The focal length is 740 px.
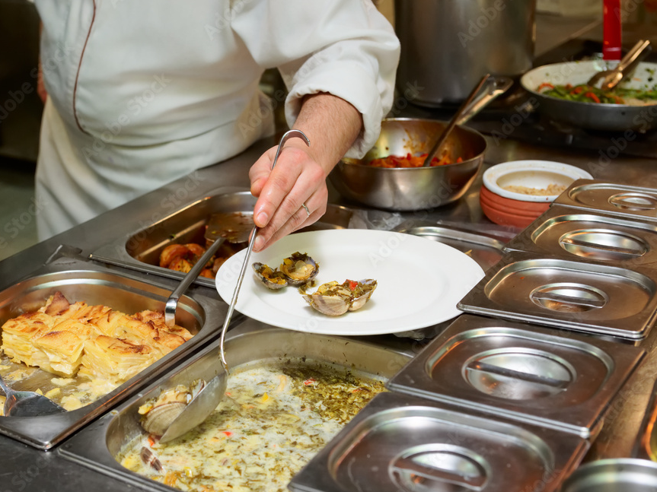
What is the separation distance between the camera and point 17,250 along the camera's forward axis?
141 inches

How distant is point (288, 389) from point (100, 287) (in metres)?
0.41

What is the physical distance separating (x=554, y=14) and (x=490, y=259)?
2.19 meters

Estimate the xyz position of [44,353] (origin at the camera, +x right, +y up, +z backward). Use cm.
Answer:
(-44, -16, -114)

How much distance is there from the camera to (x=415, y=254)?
1.29 metres

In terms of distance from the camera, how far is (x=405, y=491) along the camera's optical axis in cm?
71

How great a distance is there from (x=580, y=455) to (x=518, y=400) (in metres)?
0.11

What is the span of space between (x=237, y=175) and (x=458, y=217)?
53 centimetres

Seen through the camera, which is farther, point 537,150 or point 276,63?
point 537,150

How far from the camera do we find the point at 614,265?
112 cm

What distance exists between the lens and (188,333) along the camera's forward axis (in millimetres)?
1186

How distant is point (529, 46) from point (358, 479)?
1.78 metres

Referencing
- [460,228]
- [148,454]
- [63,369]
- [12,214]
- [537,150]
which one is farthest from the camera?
[12,214]

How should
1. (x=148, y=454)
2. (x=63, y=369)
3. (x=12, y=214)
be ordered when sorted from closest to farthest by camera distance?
(x=148, y=454) → (x=63, y=369) → (x=12, y=214)

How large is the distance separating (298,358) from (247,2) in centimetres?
77

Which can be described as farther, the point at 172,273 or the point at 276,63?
the point at 276,63

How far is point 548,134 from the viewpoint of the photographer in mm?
1892

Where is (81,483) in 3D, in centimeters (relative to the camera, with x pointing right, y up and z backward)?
(-27, -26, -81)

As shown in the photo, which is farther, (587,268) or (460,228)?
(460,228)

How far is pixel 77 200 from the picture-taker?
1830 millimetres

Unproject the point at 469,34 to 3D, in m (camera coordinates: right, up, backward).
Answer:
(0.39, 0.59, -2.08)

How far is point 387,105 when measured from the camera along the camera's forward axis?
60.5 inches

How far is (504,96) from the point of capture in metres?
2.18
